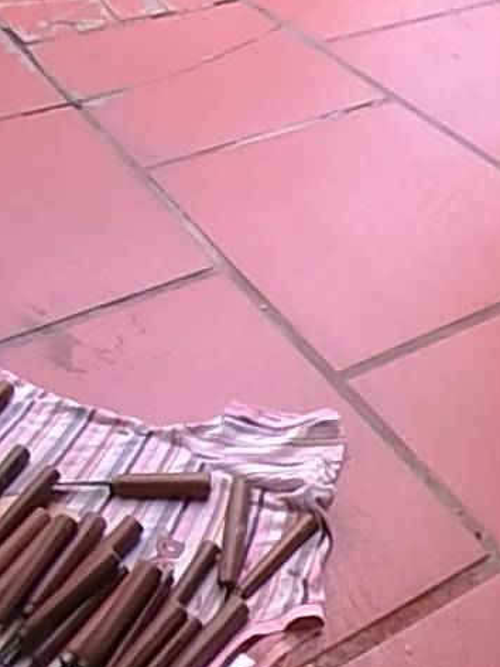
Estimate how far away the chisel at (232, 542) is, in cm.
74.6
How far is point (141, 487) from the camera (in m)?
0.791
